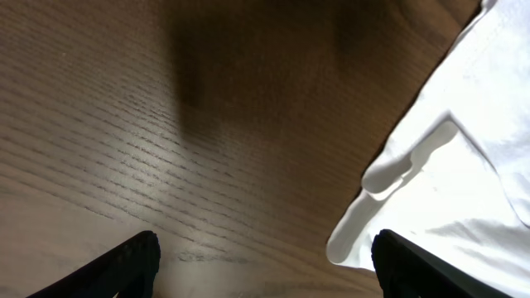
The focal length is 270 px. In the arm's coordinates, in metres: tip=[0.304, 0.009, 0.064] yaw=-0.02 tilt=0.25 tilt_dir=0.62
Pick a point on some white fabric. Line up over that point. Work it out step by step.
White fabric: at (444, 194)
Going straight down, the gripper lands at: (240, 166)
Offset right in the picture ≈ 0.155 m
Offset up in the picture ≈ -0.032 m
Picture right, in the arm's axes = (cos(yaw), sin(yaw)) = (cos(-0.02), sin(-0.02)) = (1.000, -0.020)
Picture up, in the arm's axes = (-sin(yaw), cos(yaw)) = (0.020, 1.000)
Move = offset right × picture right + offset up × picture up = 0.155 × (1.000, -0.020) + (-0.032) × (0.020, 1.000) = (0.154, -0.035) m
Goal = tip + move = (0.304, 0.009) + (0.154, -0.035) = (0.458, -0.026) m
Distance to move = √(0.154² + (-0.035)²) = 0.158 m
Lined up before the move (within 0.02 m)? 0.158 ≥ 0.02, so no
